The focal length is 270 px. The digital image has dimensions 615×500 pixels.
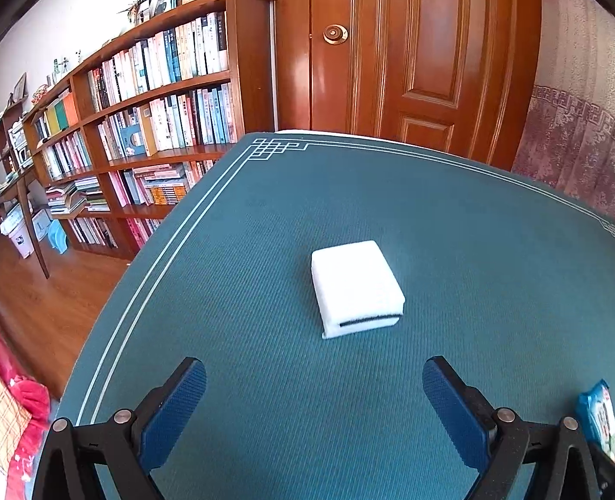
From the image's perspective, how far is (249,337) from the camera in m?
0.16

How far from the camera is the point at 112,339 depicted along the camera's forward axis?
0.500 feet

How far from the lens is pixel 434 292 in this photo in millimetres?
175

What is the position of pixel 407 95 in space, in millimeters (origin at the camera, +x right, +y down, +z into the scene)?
(308, -502, 700)

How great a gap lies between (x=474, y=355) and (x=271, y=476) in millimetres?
143

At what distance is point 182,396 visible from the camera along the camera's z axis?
0.08m

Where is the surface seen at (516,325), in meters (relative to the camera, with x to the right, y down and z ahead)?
(0.158, 0.052, 0.149)

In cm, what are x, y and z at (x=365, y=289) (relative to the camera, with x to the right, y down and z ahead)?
(3.3, 2.2, 14.7)

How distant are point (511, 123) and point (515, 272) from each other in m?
0.81

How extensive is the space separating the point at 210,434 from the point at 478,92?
99.7cm

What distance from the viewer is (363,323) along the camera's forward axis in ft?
0.49

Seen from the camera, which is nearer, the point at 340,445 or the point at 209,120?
the point at 340,445

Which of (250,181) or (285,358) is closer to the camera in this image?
(285,358)

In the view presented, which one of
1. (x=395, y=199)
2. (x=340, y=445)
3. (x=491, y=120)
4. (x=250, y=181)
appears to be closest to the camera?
(x=340, y=445)

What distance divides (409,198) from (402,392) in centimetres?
19.7

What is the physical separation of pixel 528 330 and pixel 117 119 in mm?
1279

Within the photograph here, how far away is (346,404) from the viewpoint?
12.5 centimetres

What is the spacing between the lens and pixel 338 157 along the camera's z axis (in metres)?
0.32

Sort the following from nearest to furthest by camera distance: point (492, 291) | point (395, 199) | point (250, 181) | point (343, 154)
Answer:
point (492, 291) < point (395, 199) < point (250, 181) < point (343, 154)

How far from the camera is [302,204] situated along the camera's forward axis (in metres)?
0.25

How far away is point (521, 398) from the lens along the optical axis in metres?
0.11

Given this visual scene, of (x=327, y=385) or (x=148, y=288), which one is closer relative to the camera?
(x=327, y=385)

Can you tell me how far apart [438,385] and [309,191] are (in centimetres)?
22.1
